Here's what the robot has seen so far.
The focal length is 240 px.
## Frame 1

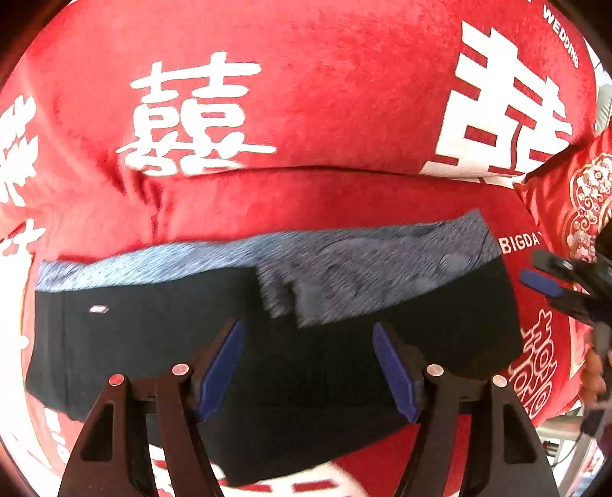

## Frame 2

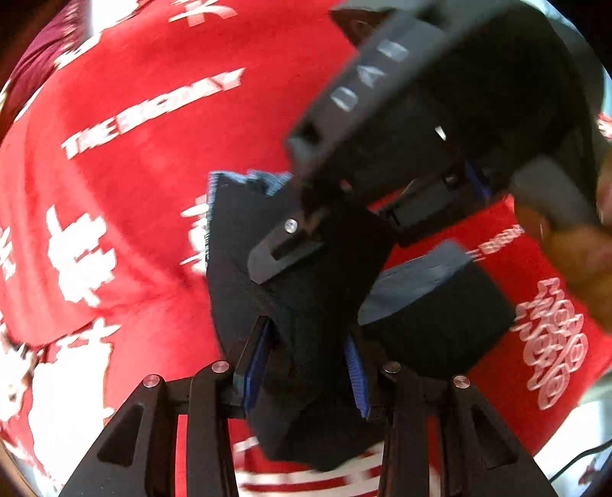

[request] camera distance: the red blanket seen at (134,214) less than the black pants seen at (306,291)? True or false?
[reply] False
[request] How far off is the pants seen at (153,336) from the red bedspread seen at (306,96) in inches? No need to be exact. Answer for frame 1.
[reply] 10 inches
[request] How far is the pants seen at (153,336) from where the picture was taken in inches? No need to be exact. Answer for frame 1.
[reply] 7 inches
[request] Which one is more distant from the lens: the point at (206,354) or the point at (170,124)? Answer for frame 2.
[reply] The point at (206,354)
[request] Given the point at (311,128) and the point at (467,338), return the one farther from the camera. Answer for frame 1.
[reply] The point at (311,128)
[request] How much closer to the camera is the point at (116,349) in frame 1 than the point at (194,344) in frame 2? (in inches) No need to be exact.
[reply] 7 inches
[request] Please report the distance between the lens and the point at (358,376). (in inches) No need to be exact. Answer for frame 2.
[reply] 3 inches
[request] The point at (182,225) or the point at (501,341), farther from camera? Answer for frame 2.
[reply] The point at (182,225)
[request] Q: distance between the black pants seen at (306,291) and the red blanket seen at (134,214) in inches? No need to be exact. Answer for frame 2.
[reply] 13 inches
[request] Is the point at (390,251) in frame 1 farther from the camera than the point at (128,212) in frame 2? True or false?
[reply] False
